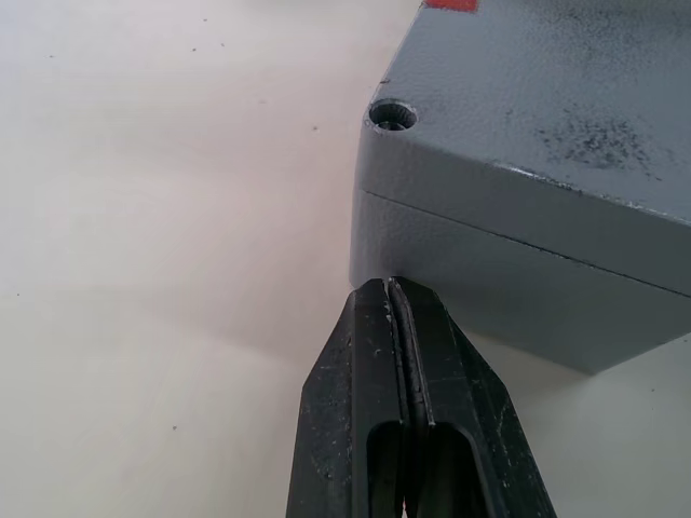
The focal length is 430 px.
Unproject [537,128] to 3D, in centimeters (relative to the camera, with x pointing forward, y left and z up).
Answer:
(6.5, -2.9, 2.0)

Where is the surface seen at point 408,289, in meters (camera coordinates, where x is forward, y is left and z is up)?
(0.078, -0.011, -0.006)

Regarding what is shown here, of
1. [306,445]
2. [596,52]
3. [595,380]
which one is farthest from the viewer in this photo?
[595,380]

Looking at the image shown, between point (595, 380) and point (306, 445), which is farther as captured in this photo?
point (595, 380)

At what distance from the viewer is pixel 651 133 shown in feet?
0.220

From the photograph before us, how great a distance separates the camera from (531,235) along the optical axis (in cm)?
7.0

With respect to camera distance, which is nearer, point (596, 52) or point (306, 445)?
point (306, 445)

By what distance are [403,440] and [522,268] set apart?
37 mm

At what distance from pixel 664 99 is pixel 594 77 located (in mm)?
12

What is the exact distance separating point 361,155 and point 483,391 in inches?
1.67

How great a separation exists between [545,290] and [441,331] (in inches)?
0.99

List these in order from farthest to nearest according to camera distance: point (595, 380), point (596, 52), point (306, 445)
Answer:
point (595, 380)
point (596, 52)
point (306, 445)

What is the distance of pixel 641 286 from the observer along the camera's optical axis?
7.2 cm

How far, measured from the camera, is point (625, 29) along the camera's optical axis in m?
0.084

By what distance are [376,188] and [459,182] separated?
0.048ft

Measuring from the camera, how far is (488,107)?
67 millimetres

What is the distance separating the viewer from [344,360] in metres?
0.068

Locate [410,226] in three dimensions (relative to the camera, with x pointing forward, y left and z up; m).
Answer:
(0.077, -0.012, 0.006)

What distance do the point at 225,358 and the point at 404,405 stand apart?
5.6 centimetres

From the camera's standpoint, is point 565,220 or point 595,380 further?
point 595,380

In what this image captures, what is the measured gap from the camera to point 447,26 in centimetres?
8.2

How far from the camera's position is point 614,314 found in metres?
0.079

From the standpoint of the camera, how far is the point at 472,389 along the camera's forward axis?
0.061 meters
